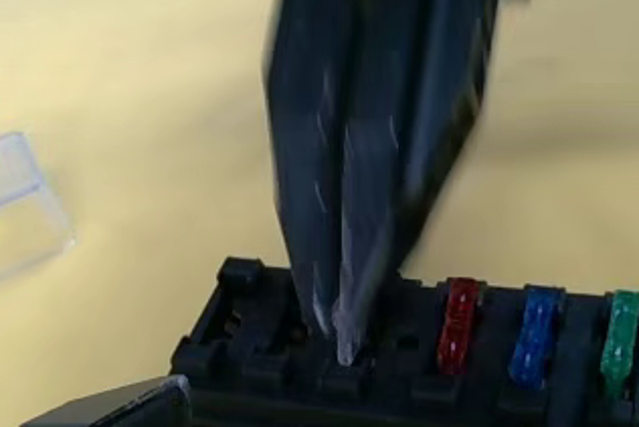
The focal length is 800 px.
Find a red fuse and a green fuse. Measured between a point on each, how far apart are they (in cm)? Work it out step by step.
Red fuse: pixel (458, 322), depth ≈ 14.1 cm
Green fuse: pixel (619, 345), depth ≈ 13.3 cm
Gap across the image ≈ 2.6 cm
Depth gap = 14.1 − 13.3 = 0.8 cm
Total distance = √(gap across the image² + depth gap²) = √(2.6² + 0.8²) = 2.7 cm
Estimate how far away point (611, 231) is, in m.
0.191
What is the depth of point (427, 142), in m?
0.123
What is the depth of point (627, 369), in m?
0.132
